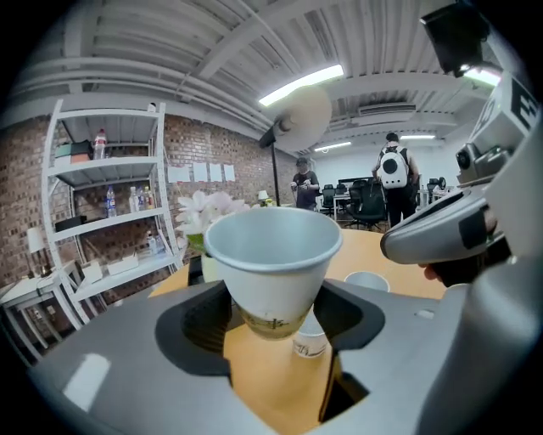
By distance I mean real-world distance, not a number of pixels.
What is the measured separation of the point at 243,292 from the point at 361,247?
21.19 inches

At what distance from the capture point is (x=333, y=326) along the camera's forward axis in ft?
0.24

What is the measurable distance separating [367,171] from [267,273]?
537.6cm

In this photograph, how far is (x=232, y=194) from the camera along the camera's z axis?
85.57 inches

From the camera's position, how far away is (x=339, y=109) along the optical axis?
2287 millimetres

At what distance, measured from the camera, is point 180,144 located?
1.39 m

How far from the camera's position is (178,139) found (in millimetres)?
1357

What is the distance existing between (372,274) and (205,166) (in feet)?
6.96

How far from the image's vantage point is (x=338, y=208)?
4.18 m

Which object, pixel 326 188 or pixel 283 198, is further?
pixel 326 188

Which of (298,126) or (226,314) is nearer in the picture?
(226,314)

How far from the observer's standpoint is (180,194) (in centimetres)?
144.9

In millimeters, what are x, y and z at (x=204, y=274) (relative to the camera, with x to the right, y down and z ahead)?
(-127, 113, 220)

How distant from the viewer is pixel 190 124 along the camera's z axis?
1.46m

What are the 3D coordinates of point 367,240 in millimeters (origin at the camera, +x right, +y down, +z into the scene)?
(436, 108, 486)

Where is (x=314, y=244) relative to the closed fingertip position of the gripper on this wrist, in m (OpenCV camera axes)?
(0.028, -0.031, -0.010)

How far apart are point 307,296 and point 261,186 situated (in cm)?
287.7

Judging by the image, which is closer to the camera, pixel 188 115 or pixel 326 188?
pixel 188 115

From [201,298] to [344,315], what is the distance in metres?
0.10

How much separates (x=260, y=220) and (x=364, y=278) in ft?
0.69

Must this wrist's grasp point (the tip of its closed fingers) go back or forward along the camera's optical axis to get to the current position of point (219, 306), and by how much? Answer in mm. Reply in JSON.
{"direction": "back", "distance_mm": 30}

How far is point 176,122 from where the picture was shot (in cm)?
129.2

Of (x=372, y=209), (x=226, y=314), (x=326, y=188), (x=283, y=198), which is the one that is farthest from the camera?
(x=326, y=188)

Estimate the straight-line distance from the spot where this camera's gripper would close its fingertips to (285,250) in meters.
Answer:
0.02

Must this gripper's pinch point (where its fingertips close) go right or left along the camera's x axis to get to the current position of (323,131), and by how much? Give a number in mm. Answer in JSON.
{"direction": "right", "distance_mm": 123}

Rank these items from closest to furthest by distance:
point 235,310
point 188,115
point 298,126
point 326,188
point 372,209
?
1. point 235,310
2. point 298,126
3. point 188,115
4. point 372,209
5. point 326,188

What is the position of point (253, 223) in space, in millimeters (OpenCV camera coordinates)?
(-15, 6, 109)
